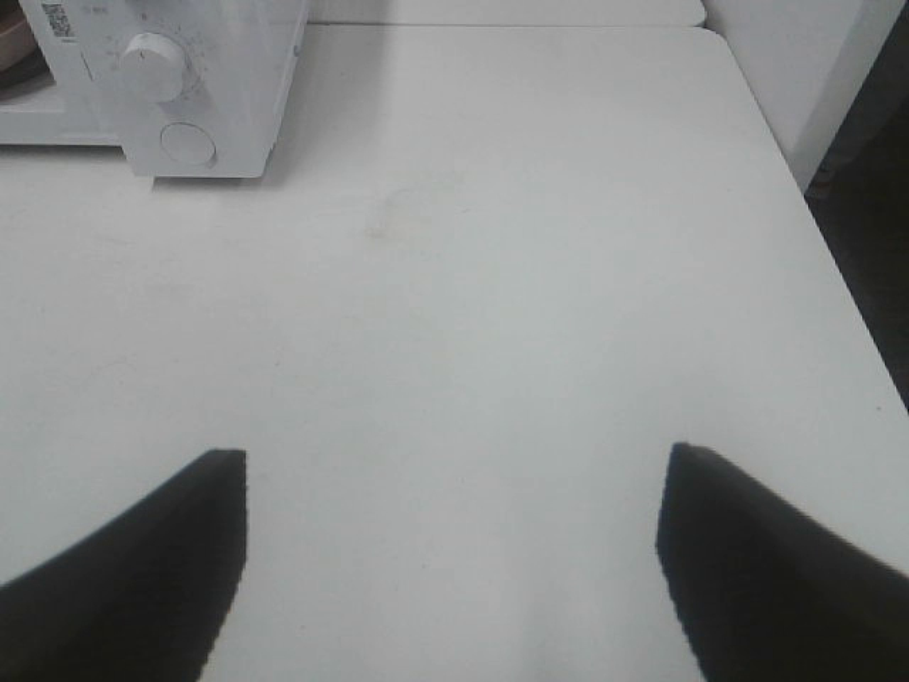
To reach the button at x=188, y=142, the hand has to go left.
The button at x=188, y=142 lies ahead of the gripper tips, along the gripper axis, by 39.7 centimeters.
